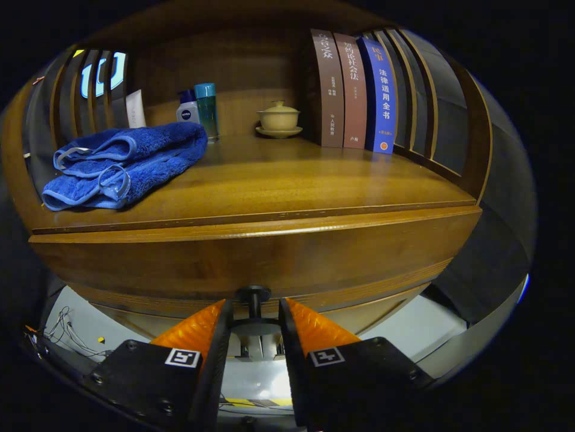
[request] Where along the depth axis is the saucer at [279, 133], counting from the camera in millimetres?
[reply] 318
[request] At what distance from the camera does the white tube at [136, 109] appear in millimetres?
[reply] 233
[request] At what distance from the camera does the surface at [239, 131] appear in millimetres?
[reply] 388
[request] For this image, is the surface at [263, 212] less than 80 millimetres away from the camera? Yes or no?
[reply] no
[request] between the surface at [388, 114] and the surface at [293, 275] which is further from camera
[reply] surface at [388, 114]
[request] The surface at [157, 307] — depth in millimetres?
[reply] 120
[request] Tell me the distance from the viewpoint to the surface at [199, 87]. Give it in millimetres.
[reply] 241
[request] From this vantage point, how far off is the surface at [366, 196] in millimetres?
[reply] 136
